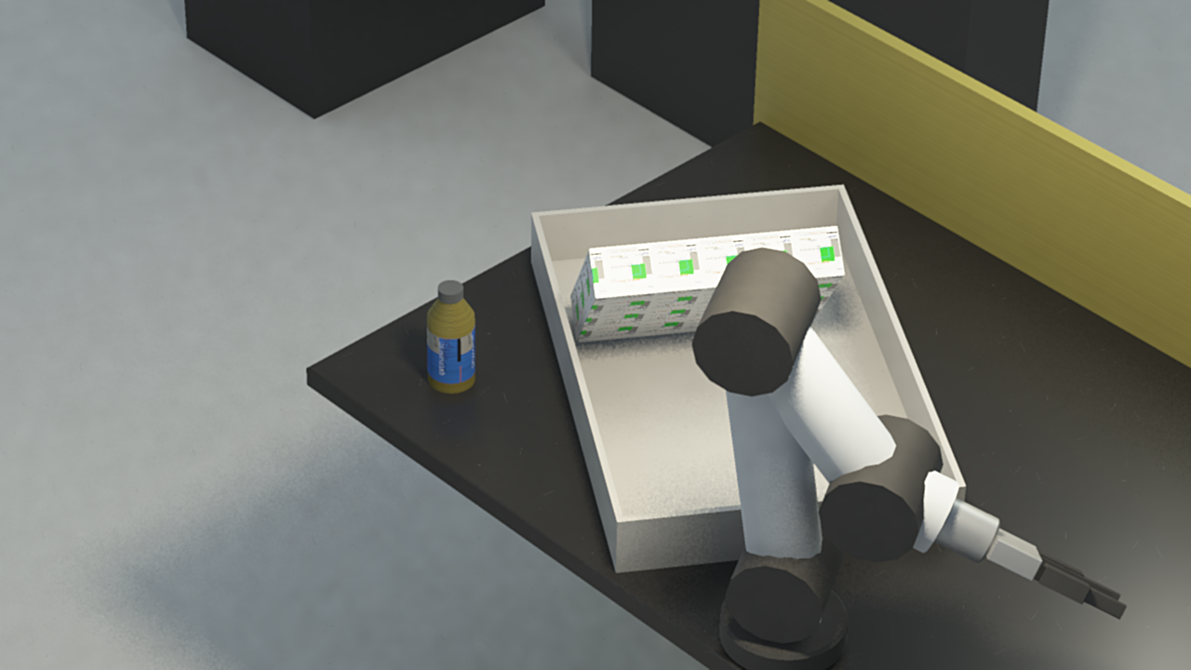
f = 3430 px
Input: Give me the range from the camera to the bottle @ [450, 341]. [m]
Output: About 4.06 m from the camera.
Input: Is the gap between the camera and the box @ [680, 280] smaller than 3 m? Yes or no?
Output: No.
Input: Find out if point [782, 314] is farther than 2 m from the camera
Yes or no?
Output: Yes.
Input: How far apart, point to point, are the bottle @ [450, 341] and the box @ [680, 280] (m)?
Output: The distance is about 0.28 m.
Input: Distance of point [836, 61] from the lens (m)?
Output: The camera is 4.41 m from point [836, 61].
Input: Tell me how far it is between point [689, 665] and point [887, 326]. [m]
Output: About 0.81 m, straight-line.
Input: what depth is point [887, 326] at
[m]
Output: Point [887, 326] sits about 4.14 m away.
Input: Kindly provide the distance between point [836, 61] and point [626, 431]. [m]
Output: ~0.65 m
